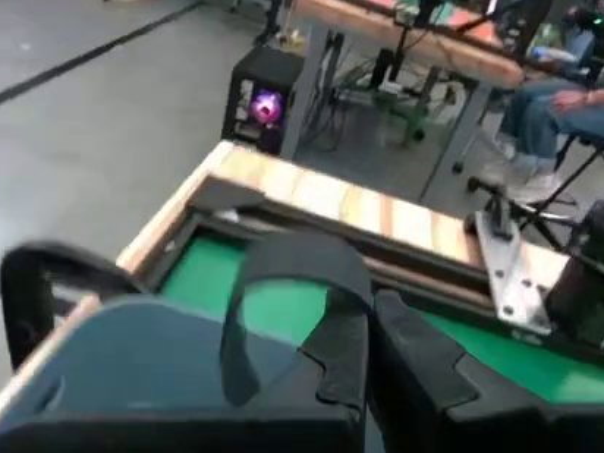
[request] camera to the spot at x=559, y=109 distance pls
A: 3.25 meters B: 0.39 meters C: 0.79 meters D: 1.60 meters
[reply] D
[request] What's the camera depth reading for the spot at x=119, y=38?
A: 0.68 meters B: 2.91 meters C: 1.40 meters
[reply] B
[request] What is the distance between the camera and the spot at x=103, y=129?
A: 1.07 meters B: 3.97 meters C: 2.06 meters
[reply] C
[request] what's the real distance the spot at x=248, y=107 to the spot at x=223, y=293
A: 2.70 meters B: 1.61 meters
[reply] B
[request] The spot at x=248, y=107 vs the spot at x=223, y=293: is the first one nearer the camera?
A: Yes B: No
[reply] B
